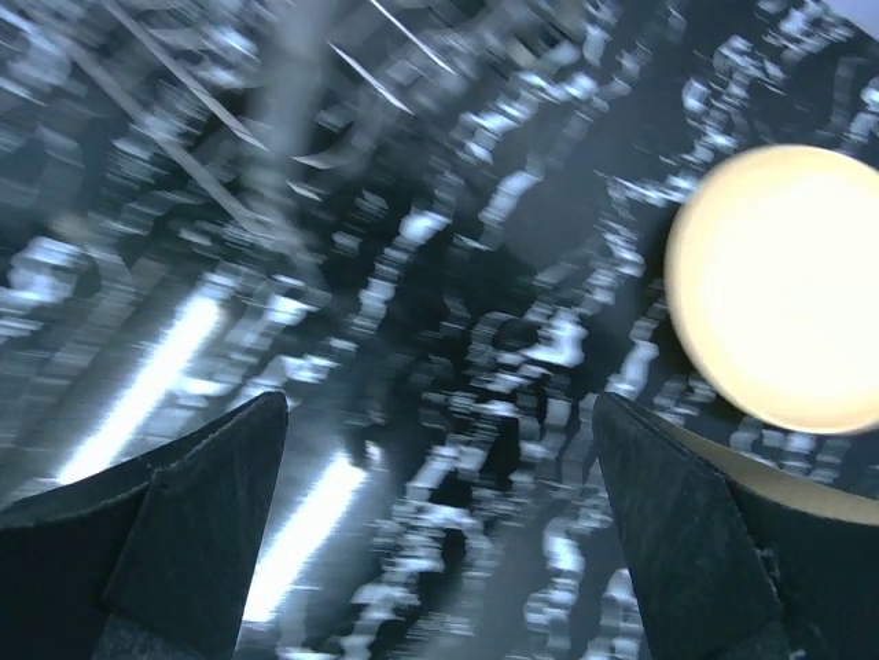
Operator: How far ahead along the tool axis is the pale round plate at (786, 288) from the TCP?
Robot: Something like 18.6 centimetres.
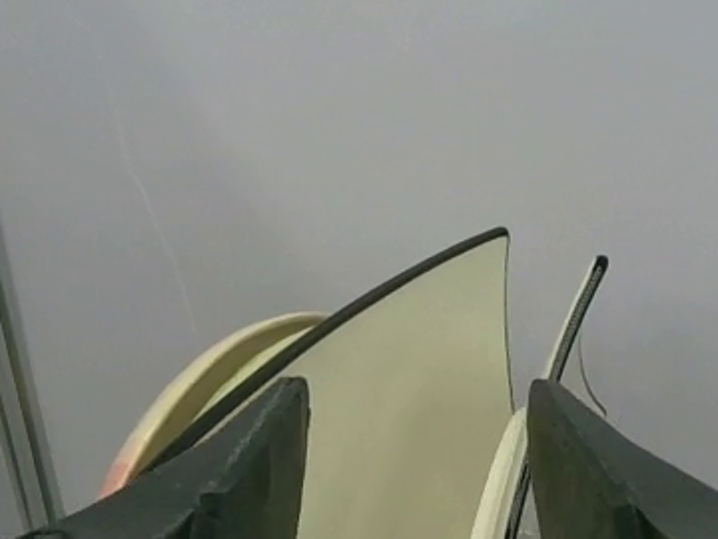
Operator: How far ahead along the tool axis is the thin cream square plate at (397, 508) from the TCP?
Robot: Something like 4.3 centimetres.
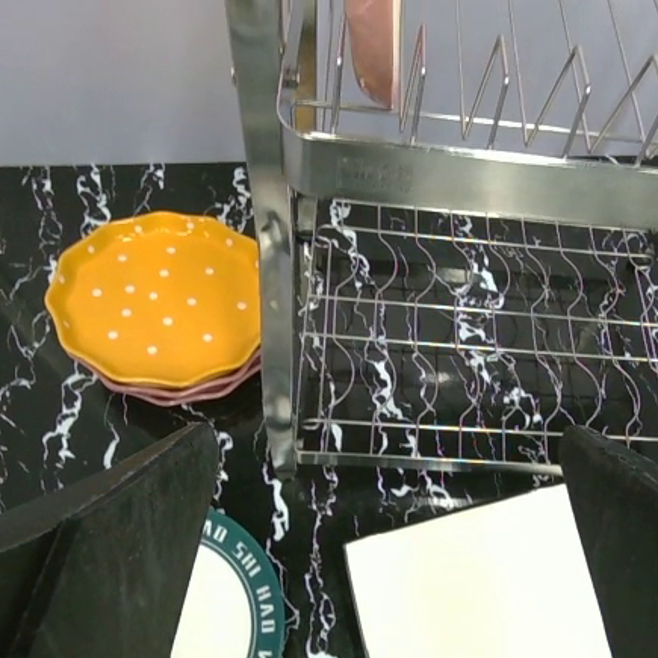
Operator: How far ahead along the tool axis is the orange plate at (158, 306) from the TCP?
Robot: Something like 29.7 centimetres.
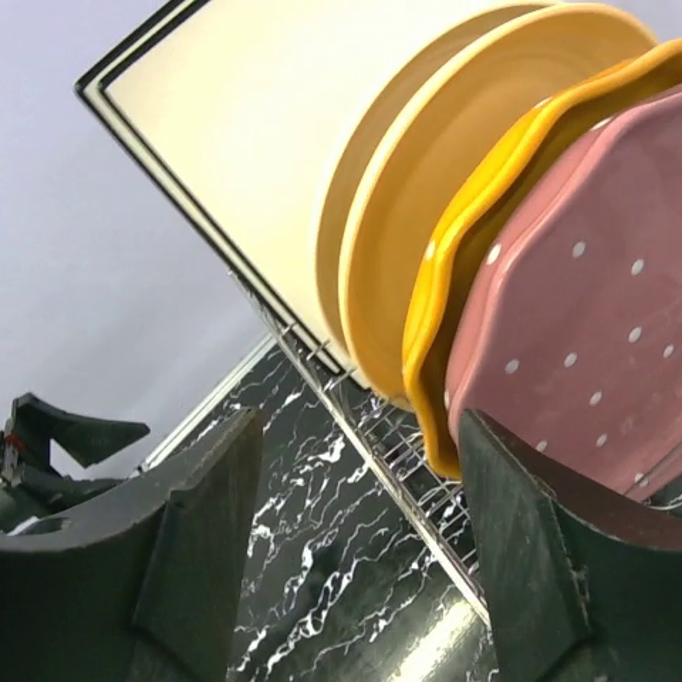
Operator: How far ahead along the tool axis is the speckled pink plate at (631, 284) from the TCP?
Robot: Something like 6.7 centimetres.
